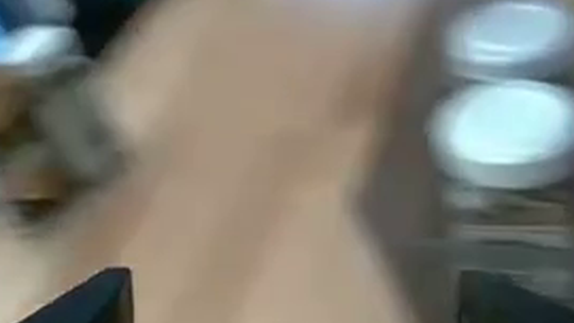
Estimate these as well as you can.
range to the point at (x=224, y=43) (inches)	23.2
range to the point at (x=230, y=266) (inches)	15.3
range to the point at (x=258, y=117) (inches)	19.4
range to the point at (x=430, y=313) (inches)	11.4
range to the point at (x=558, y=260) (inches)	9.5
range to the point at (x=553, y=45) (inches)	10.9
